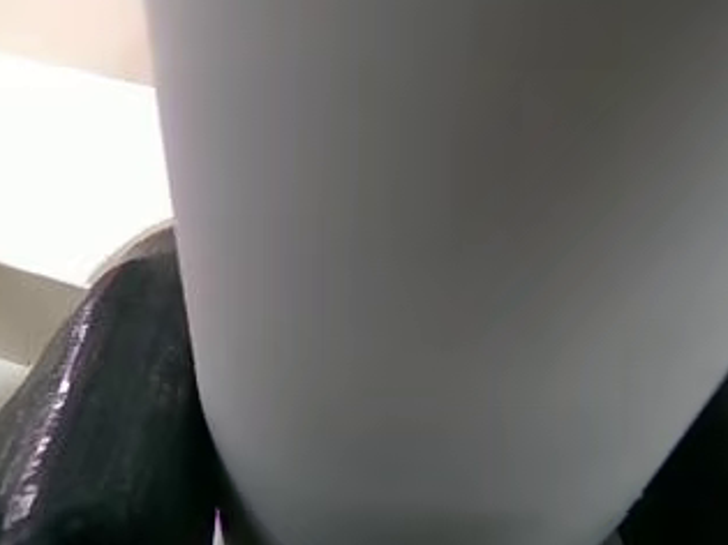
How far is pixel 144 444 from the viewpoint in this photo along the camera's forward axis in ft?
0.194

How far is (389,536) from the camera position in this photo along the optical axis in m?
0.063

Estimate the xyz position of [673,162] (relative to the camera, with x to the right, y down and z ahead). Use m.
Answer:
(0.017, -0.006, 0.051)

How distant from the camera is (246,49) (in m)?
0.052

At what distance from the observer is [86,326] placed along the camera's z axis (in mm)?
66

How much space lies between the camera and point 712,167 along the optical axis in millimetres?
52

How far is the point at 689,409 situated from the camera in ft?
0.205

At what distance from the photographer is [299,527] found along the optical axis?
6.5 cm

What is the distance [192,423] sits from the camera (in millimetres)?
63

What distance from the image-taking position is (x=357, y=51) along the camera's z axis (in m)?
0.048

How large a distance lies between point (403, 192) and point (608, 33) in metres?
0.015

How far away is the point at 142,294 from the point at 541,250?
2.9 centimetres

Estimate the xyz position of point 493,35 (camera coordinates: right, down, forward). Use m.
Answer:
(0.006, -0.012, 0.045)

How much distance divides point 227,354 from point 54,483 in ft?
0.042

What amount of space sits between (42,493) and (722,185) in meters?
0.044

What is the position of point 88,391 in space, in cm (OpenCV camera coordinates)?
(-1.8, 0.8, 6.1)
